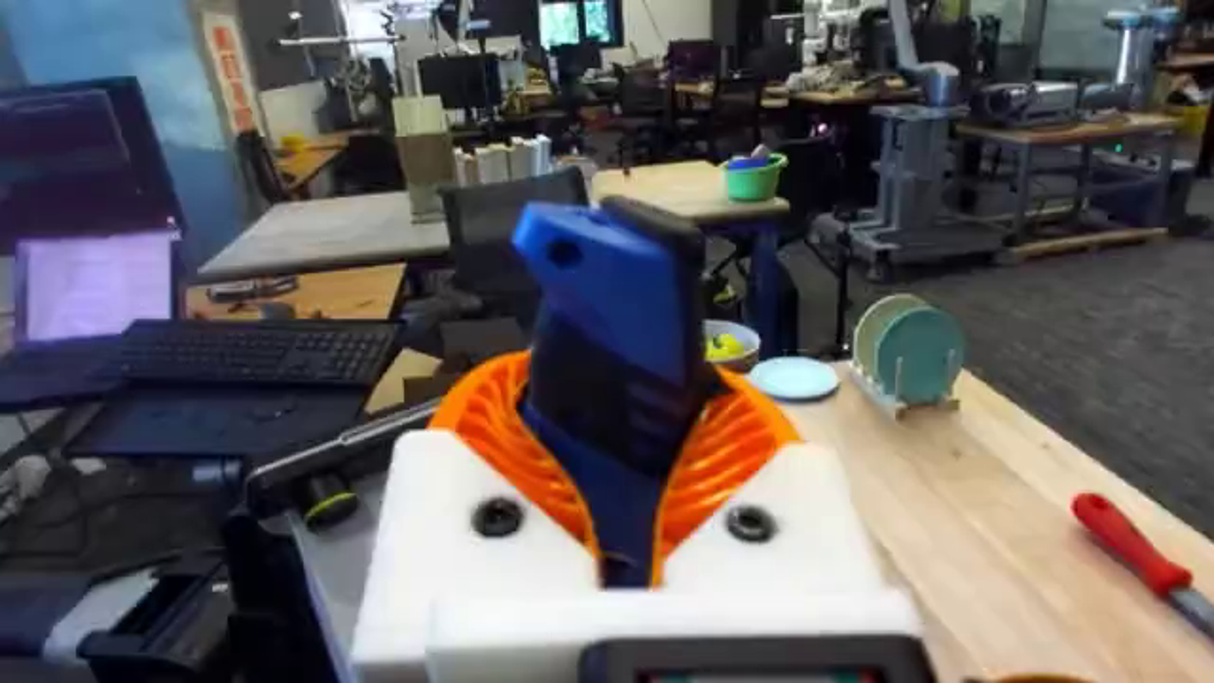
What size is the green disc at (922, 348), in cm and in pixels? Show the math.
True size ≈ 11.3 cm
Edges: (897, 398), (941, 311)
Apparent size = √((941 − 897)² + (398 − 311)²) = 97 px
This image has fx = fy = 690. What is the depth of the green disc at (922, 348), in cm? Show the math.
Distance from the camera = focal length × true size ÷ apparent size = 690 × 11.3 ÷ 97 = 80.4 cm
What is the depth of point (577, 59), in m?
5.426
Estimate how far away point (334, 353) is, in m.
1.019
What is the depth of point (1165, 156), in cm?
361.7
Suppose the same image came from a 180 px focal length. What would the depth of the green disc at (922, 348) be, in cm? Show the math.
Distance from the camera = focal length × true size ÷ apparent size = 180 × 11.3 ÷ 97 = 21.0 cm
